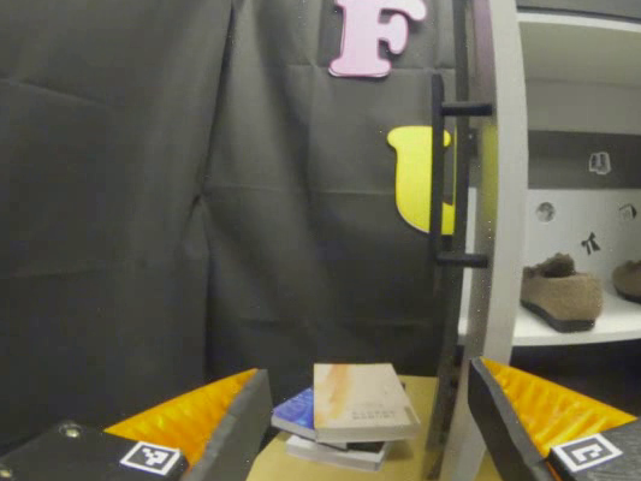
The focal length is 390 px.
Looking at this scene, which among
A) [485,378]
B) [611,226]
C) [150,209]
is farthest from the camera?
[150,209]

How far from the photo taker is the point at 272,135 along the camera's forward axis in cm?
117.1

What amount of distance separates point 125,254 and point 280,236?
1.574 feet

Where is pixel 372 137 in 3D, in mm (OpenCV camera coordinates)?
(153, -347, 1102)

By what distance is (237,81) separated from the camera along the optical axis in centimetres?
117.9

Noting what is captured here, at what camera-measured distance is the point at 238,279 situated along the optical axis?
1.26 meters

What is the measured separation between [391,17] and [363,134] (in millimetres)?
489

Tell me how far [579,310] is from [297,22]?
1268 millimetres

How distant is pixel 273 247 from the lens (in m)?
1.21

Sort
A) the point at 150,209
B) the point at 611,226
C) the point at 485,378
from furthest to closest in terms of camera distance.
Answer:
the point at 150,209, the point at 611,226, the point at 485,378

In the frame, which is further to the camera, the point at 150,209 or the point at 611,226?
the point at 150,209

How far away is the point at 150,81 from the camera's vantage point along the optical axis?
95.4 centimetres

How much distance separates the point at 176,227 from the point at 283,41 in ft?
2.58

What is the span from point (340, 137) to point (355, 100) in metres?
0.14

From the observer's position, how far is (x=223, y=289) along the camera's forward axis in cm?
127.6

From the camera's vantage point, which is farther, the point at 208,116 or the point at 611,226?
the point at 208,116

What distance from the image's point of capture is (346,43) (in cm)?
110.4

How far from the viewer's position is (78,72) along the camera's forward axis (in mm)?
739

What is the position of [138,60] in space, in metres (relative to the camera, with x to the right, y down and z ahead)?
(-0.537, -0.548, 0.895)

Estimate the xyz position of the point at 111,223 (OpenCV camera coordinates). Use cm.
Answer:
(-55.1, -2.9, 90.8)

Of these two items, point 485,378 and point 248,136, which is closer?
point 485,378

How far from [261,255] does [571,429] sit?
3.822ft

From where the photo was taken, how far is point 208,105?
3.872 feet
